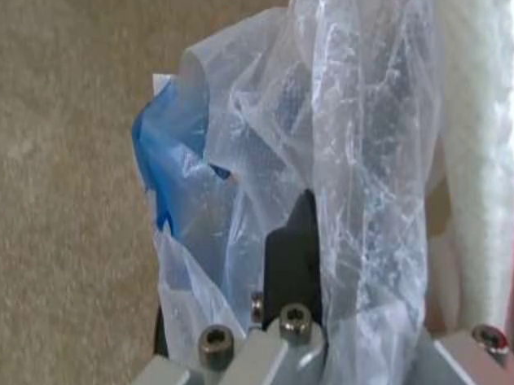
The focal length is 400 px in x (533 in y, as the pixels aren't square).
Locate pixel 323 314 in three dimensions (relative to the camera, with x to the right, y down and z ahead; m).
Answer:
(0.017, 0.023, 0.098)

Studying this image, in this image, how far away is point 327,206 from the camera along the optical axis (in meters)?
0.10

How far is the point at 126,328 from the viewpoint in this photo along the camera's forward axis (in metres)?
0.42

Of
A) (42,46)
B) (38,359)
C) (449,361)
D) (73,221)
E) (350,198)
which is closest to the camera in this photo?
(449,361)

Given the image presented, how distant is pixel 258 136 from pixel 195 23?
0.49 meters

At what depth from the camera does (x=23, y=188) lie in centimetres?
44.9

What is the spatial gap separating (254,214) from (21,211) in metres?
0.38

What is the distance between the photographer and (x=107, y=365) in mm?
401

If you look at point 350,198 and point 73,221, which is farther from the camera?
point 73,221

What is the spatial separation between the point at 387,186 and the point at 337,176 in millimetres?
13

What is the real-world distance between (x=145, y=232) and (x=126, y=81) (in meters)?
0.17

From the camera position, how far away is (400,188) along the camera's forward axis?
0.10m

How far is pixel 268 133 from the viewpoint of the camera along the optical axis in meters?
0.15

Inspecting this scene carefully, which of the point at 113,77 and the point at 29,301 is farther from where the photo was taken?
the point at 113,77

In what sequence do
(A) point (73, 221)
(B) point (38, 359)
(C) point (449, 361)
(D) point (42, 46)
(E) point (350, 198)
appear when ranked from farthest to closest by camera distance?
(D) point (42, 46) → (A) point (73, 221) → (B) point (38, 359) → (E) point (350, 198) → (C) point (449, 361)

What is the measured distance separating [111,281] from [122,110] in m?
0.17

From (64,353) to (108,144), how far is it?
18.9 centimetres

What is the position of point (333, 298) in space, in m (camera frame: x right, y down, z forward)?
(0.019, 0.020, 0.098)

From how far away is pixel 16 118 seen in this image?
478mm

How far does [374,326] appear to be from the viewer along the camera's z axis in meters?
0.09

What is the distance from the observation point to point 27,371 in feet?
1.25

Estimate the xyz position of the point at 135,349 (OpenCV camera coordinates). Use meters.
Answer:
(-0.124, 0.122, 0.414)

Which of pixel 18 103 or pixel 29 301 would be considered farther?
pixel 18 103
